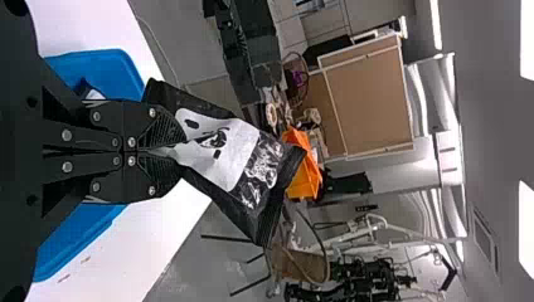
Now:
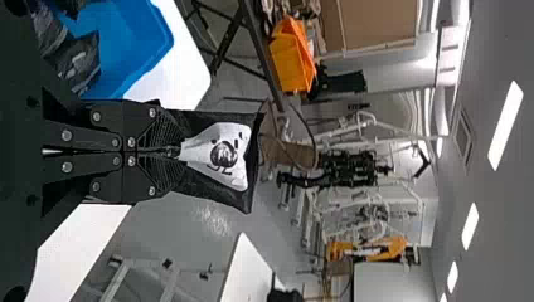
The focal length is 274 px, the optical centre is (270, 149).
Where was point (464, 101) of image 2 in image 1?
[474, 201]
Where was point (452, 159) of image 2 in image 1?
[479, 264]
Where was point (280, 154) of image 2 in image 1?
[287, 265]
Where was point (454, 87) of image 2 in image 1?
[460, 187]
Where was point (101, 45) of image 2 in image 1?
hidden
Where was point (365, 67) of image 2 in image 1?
[369, 168]
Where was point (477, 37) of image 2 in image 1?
[471, 140]
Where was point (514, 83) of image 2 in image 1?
[522, 183]
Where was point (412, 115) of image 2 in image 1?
[423, 215]
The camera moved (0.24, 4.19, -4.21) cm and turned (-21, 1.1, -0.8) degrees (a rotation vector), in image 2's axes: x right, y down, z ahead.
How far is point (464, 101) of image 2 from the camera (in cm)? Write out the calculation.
In image 1: (474, 201)
Lens distortion: small
With the camera's turn undone = (474, 201) rotated by (21, -1.1, 0.8) degrees = (465, 102)
Shift in x = 465 - 464 = 1 px, too small to triangulate
Depth by eye ≈ 444.2 cm
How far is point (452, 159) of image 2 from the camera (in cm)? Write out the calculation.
In image 1: (479, 264)
Lens distortion: small
With the camera's turn undone = (479, 264) rotated by (21, -1.1, 0.8) degrees = (454, 159)
Shift in x = 454 - 452 = 2 px, too small to triangulate
Depth by eye ≈ 514.1 cm
